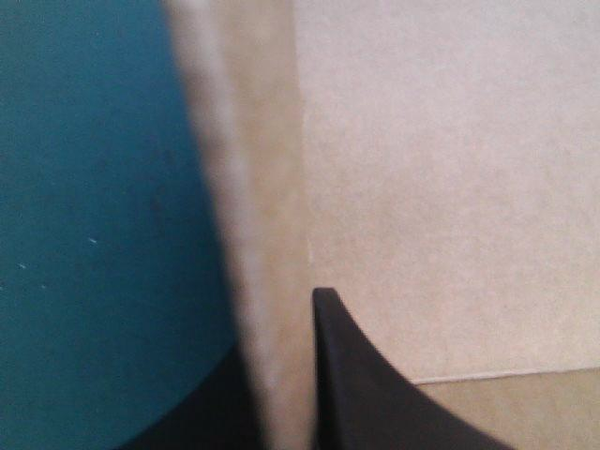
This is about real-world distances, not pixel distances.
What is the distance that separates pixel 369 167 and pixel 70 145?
100 mm

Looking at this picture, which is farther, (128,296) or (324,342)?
(128,296)

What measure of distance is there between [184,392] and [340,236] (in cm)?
9.4

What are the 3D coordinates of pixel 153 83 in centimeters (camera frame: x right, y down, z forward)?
(-4.6, -3.8, 14.9)

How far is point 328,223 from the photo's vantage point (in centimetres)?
14.5

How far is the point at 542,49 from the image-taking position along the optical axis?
0.140m

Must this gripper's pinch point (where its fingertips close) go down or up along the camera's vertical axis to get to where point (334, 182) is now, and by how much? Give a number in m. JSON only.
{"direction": "up", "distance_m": 0.038}

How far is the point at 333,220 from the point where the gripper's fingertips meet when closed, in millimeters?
37

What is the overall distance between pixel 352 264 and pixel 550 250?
6.3 cm

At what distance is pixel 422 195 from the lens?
0.143 m

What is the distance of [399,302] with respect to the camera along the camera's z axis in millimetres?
153

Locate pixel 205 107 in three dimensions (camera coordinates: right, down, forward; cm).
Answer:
(-2.7, -2.8, 13.7)

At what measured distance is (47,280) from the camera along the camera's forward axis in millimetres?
171

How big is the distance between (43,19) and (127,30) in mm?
26

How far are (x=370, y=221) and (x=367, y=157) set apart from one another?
0.021 m

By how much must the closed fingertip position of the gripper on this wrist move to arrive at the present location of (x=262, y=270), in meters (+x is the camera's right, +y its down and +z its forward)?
(-0.013, -0.009, 0.032)

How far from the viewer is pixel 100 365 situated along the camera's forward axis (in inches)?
7.09

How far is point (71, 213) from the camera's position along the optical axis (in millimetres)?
164

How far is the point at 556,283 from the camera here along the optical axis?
15.1 centimetres

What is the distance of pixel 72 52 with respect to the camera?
0.150 meters

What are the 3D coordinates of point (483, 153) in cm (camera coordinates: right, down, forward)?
(5.6, -1.5, 14.0)

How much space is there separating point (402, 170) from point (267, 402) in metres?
0.088

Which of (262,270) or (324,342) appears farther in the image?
(262,270)

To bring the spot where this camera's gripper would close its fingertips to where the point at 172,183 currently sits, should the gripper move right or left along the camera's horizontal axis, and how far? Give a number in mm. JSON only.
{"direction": "left", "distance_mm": 43}

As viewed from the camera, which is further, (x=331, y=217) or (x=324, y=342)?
(x=331, y=217)
